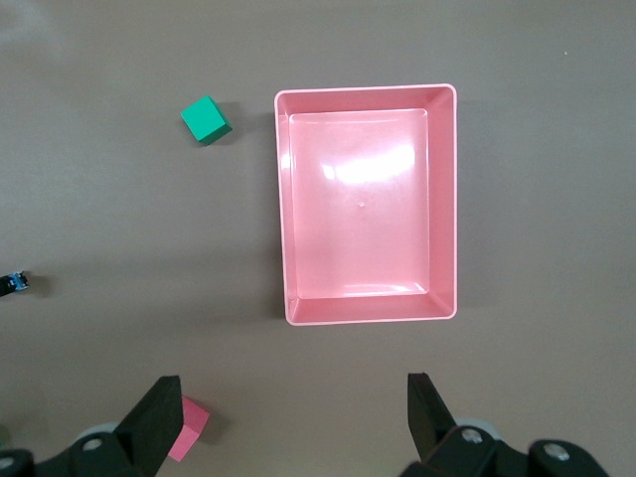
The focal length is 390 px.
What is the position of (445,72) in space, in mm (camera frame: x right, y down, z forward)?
(193, -260, 591)

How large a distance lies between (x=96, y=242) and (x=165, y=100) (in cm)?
25.8

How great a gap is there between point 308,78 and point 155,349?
51.4cm

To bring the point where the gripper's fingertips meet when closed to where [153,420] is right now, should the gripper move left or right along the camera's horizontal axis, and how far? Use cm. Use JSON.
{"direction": "left", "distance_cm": 4.4}

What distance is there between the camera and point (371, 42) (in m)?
0.59

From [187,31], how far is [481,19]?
0.45 metres

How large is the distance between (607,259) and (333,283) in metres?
0.45

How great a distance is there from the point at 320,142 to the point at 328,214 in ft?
0.37

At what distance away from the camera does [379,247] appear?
62.7cm

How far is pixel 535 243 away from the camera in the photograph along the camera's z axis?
624mm

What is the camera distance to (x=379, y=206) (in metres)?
0.62

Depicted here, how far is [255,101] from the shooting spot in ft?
1.96

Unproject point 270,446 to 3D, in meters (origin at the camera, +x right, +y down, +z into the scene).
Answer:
(-0.088, 0.365, 0.675)

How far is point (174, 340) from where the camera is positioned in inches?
25.60

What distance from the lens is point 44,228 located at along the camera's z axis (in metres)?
0.63

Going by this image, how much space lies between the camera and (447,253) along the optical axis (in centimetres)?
56.1

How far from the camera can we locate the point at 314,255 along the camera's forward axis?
630 mm

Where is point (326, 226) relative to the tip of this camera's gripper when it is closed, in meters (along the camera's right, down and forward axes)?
(0.020, -0.082, 0.459)

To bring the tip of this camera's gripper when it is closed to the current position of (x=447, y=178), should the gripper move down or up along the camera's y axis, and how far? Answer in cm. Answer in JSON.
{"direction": "up", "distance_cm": 14.8}

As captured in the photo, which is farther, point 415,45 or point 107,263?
point 107,263

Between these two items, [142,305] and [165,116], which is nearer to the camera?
[165,116]

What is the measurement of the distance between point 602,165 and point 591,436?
0.47 m

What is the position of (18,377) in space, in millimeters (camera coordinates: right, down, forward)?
(-524, 238, 660)

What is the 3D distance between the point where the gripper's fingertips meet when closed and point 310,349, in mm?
503
